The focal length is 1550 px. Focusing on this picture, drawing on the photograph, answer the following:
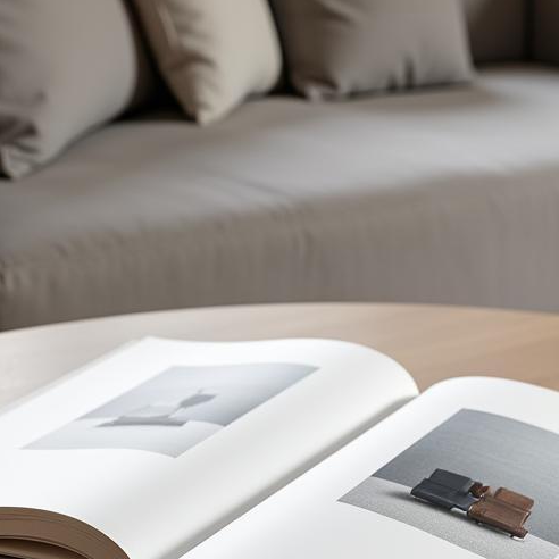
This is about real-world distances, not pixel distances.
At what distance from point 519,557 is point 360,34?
182cm

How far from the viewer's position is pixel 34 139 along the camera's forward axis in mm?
2035

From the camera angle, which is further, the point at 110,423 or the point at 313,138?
the point at 313,138

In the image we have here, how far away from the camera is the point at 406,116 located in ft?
8.00

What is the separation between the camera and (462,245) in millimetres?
2118

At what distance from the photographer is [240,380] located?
1004mm

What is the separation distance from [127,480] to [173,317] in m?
0.42

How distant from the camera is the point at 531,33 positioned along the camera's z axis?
3.08 meters

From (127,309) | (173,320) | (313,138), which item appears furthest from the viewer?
(313,138)

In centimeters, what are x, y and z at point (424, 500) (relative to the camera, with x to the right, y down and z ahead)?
(8, 12, 84)

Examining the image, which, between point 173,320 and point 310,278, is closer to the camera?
point 173,320

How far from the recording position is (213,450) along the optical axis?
889 mm

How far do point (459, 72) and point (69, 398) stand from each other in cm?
179

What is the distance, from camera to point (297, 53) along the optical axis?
8.38 ft

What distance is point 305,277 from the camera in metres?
1.97

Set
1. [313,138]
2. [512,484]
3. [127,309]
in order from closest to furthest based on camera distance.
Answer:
[512,484]
[127,309]
[313,138]

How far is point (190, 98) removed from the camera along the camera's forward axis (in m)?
2.33

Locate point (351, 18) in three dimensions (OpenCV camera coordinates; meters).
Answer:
(0.12, -0.43, 2.53)

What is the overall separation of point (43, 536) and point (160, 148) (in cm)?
138

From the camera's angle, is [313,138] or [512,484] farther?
[313,138]

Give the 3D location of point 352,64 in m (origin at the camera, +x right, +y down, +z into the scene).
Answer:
(0.12, -0.35, 2.54)

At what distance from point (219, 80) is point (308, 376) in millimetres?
1376

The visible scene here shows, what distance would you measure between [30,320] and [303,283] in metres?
0.37
